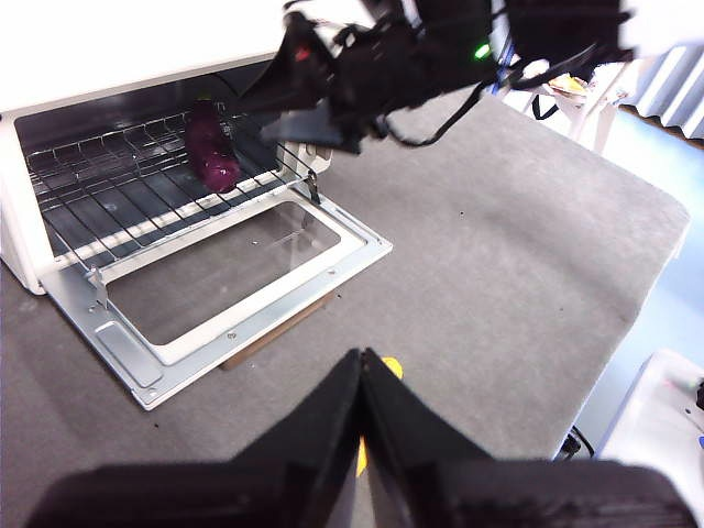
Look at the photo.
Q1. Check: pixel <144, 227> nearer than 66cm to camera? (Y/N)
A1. Y.

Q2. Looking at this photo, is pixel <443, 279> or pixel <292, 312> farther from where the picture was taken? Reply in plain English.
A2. That would be pixel <443, 279>.

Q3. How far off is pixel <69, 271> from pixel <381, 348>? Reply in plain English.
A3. Best guess: 29.0cm.

